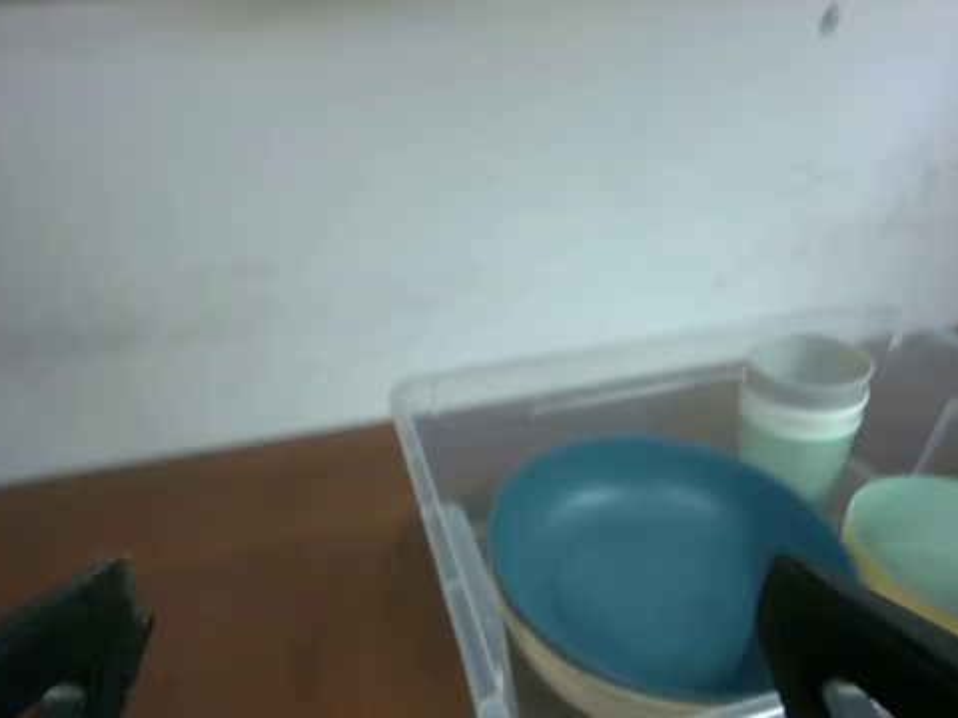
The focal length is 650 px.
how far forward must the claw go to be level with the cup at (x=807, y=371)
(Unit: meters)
0.323 meters more.
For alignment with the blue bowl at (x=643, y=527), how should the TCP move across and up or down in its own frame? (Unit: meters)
It's 0.127 meters to the right and 0.222 meters down.
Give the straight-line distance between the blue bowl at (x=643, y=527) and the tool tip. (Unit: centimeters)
37.3 centimeters in a straight line.
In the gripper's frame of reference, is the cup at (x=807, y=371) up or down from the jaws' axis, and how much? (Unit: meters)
The up/down move of the end effector in its own frame that lines it up with the cup at (x=807, y=371) is 0.129 meters down.
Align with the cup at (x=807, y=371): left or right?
For the cup at (x=807, y=371), it's right.
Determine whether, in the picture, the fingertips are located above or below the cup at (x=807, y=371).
In the picture, the fingertips are below the cup at (x=807, y=371).
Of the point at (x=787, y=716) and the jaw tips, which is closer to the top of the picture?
The jaw tips are nearer the top of the picture than the point at (x=787, y=716).
